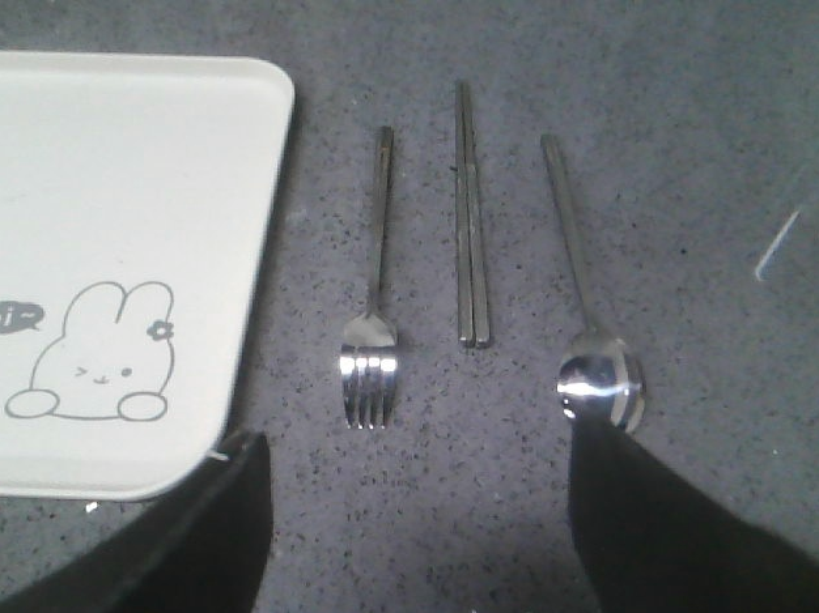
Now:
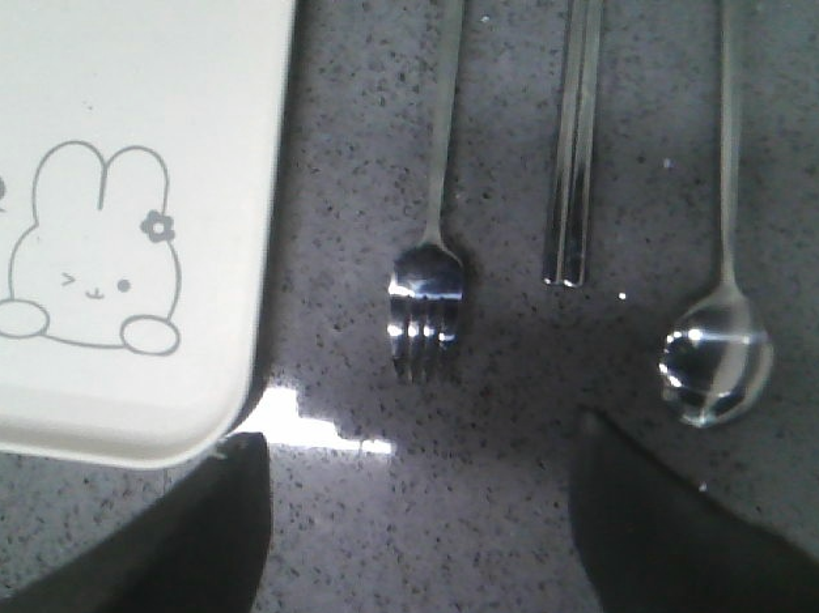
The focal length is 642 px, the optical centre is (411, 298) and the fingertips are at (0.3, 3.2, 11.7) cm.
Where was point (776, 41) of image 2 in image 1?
[595, 199]
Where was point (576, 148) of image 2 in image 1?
[472, 261]
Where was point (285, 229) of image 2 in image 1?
[260, 327]
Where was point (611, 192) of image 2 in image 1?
[502, 287]
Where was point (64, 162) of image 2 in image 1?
[94, 295]
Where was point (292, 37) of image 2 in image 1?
[271, 210]
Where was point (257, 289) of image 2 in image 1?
[234, 365]
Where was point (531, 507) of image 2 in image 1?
[474, 521]
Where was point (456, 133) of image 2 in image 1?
[387, 259]
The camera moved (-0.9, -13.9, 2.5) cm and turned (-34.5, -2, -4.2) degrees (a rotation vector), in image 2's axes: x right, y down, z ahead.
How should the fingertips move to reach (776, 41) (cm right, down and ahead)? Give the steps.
In image 1: (595, 199)
Lens distortion: small
Without the rotation = (595, 199) rotated by (34.5, 2, 4.2) degrees = (717, -288)
Shift in y = -288 - 41 = -329 px
Pixels from centre = -288 - 298 = -586 px
Depth = (focal length · move down - pixels from centre · move ahead) / shift = (642 · (-13.9) - (-586) · 2.5) / (-329) = (-8923.8 - (-1465)) / (-329) = -7458.8 / (-329) = 22.7 cm
Right of the camera ≈ 12.7 cm
Down from the camera ≈ -9.0 cm
Offset = (right, down, depth) - fingertips = (12.7, -9.0, 22.7) - (0.3, 3.2, 11.7) = (12.4, -12.2, 11.0) cm
If I closed now, would that point be between the fingertips? no
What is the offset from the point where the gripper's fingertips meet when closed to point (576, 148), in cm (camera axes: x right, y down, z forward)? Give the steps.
In image 1: (472, 261)
Lens distortion: small
Without the rotation = (472, 261) rotated by (34.5, 2, 4.2) degrees = (535, -193)
Shift in y = -193 - 148 = -341 px
Pixels from centre = -193 - 298 = -491 px
Depth = (focal length · move down - pixels from centre · move ahead) / shift = (642 · (-13.9) - (-491) · 2.5) / (-341) = (-8923.8 - (-1227.5)) / (-341) = -7696.3 / (-341) = 22.6 cm
Right of the camera = (x - centre x) · depth / focal length = (576 - 411) · 22.6 / 642 = 5.8 cm
Down from the camera = (y - centre y) · depth / focal length = (148 - 298) · 22.6 / 642 = -5.3 cm
Offset = (right, down, depth) - fingertips = (5.8, -5.3, 22.6) - (0.3, 3.2, 11.7) = (5.5, -8.5, 10.9) cm
If I closed now, would that point be between the fingertips? no
